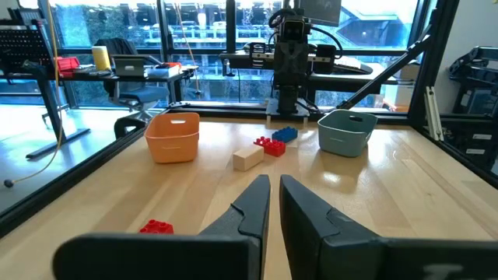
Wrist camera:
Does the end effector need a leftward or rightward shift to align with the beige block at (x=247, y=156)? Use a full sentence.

With the gripper as reference, the beige block at (x=247, y=156) sits to the left.

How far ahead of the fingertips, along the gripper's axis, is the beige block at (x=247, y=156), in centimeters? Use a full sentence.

Measured along the approach axis, the fingertips are short of the beige block at (x=247, y=156) by 34.1 centimeters.

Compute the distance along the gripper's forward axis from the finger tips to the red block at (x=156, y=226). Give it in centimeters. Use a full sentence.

Along the gripper's pointing direction, the red block at (x=156, y=226) lies ahead of the fingertips by 15.8 centimeters.

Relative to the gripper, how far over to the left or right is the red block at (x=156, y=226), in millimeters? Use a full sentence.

The side-to-side move that centers the gripper on the red block at (x=156, y=226) is 128 millimeters to the left.

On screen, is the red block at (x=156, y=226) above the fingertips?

No.

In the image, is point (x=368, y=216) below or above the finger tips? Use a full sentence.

In the image, point (x=368, y=216) is below the finger tips.

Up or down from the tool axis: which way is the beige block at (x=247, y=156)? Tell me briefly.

Move the gripper down.

